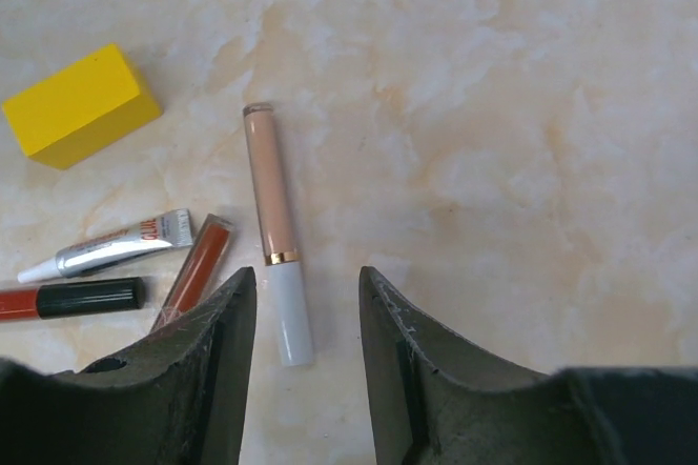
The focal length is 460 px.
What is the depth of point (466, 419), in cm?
4.7
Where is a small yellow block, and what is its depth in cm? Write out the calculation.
Position in the image: (88, 104)
Opposite edges: (19, 143), (139, 76)
Size in the image = √((139 - 19)² + (143 - 76)²) = 137 px
Actual size ≈ 5.2 cm
Distance = focal length · actual size / size in the image = 460 · 5.2 / 137 = 17.5 cm
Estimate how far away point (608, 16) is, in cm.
20.2
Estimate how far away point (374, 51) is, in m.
0.200
